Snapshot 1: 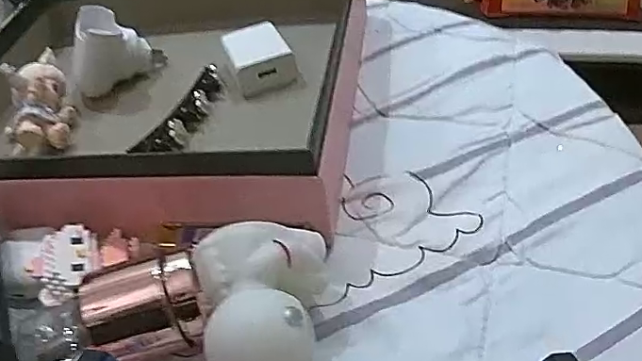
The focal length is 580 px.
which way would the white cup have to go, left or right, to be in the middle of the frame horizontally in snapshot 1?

right

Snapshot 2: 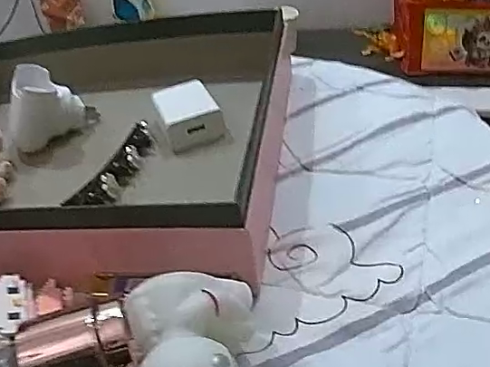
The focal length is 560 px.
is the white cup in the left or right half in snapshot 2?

left

